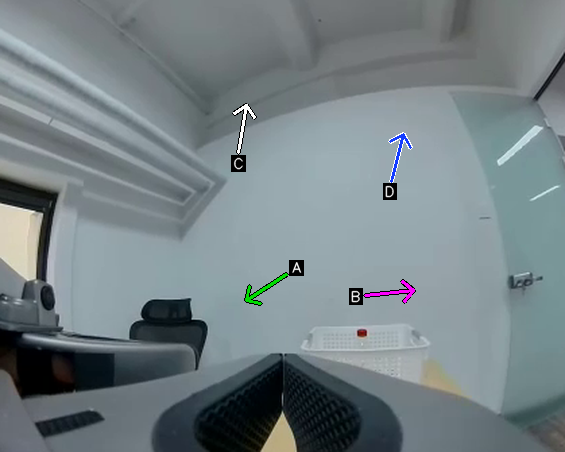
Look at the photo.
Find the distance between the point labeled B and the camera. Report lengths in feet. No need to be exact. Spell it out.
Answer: Three feet
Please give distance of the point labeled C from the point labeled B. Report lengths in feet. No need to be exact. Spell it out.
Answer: Seven feet
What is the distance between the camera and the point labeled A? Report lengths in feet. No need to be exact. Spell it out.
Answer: Five feet
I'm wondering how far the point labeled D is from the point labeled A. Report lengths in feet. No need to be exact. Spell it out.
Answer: Five feet
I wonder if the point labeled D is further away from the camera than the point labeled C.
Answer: No
